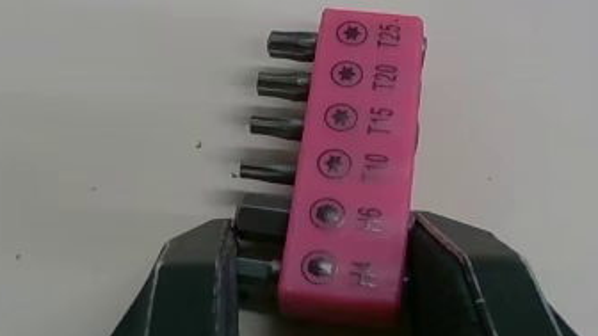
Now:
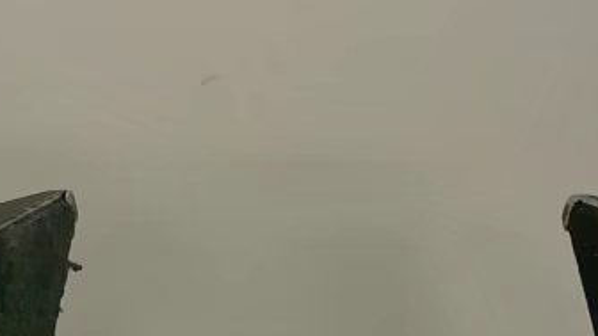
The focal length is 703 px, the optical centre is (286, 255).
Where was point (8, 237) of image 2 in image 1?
on the gripper
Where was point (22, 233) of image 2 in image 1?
on the gripper
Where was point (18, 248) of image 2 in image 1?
on the gripper
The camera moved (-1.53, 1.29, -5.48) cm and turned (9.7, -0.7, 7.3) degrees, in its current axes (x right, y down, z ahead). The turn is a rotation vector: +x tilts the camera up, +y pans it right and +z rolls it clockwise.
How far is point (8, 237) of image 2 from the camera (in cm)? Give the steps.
Match in image 1: it moves with the camera, so can't triangulate
Depth by eye ≈ 7.5 cm
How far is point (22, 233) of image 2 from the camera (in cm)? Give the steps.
Match in image 1: it moves with the camera, so can't triangulate
Depth by eye ≈ 7.9 cm
